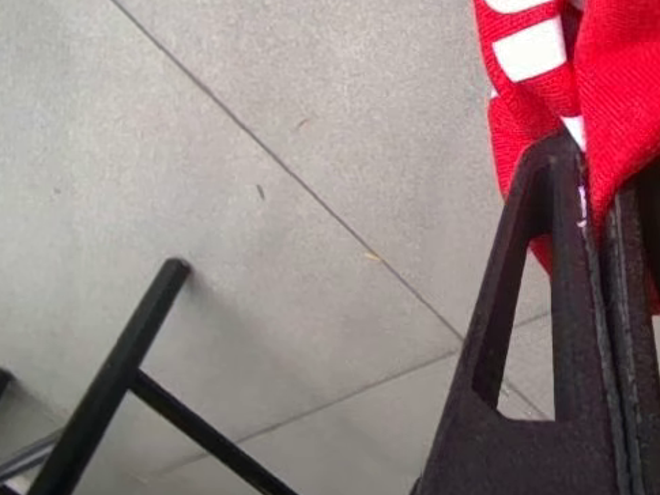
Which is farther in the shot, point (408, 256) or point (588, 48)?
point (408, 256)

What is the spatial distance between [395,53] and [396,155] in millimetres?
99

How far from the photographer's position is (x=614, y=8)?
0.323 ft

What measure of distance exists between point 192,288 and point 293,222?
0.551ft

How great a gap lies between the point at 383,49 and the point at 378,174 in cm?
12.5

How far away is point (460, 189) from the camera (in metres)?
0.756

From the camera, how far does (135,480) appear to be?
1.269 meters

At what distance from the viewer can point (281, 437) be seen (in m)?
1.109

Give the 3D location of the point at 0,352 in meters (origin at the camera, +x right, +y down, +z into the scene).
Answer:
(-0.380, 0.122, 1.157)

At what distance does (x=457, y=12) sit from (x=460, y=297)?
304 millimetres

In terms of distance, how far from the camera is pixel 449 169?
0.745 metres

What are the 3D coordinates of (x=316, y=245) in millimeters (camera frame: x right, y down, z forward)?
(-9, -3, 861)

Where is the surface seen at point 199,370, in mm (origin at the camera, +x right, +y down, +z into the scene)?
(-141, 137, 1062)

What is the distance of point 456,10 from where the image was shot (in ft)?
2.136

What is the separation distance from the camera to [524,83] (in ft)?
0.370

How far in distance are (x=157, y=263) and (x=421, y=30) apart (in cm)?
41.5

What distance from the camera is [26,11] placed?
77.9 centimetres

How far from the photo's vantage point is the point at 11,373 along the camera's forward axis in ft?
3.882

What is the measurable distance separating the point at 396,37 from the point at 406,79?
0.122 ft
